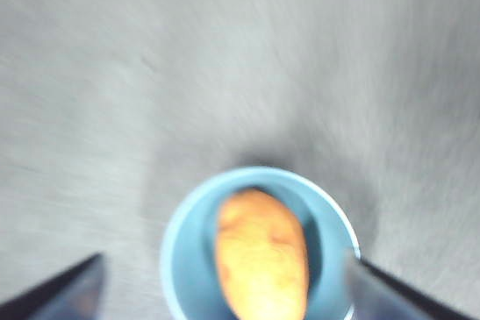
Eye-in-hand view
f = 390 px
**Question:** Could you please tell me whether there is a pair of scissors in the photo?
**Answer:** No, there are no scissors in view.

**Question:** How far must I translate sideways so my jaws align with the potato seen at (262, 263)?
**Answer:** right: 0.019 metres

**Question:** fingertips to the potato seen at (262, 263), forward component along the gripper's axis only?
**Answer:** 0.087 metres

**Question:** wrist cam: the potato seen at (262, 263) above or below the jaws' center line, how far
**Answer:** down: 0.056 metres

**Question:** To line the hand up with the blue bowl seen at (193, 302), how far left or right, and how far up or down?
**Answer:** left: 0.025 metres and down: 0.093 metres

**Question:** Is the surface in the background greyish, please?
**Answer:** Yes, it is greyish.

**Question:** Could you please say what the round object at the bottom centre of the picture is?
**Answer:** A light blue bowl

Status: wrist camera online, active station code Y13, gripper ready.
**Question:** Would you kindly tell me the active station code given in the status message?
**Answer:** The active station code is Y13.

